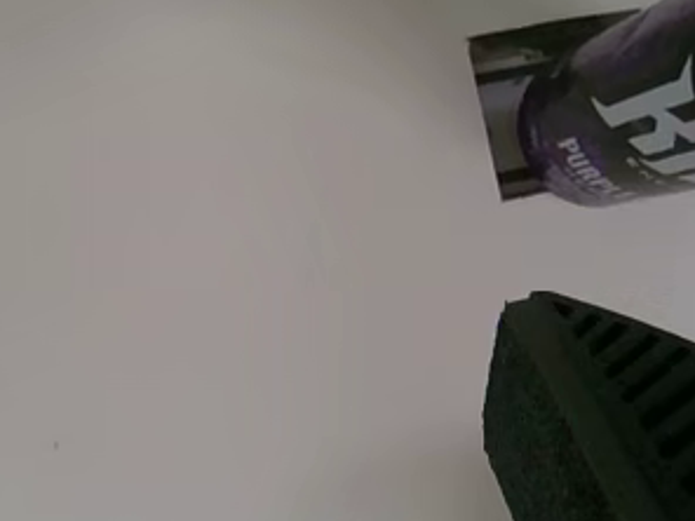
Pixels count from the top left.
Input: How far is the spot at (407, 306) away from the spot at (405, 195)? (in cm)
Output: 3.9 cm.
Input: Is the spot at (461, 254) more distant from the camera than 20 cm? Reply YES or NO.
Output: YES.
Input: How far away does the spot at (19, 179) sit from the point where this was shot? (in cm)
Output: 29.3 cm.
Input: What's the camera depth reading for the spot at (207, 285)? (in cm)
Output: 30.9 cm.
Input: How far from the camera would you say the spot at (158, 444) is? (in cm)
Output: 30.3 cm.
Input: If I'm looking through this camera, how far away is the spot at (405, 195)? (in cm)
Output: 32.9 cm.
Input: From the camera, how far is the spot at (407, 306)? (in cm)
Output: 32.8 cm.
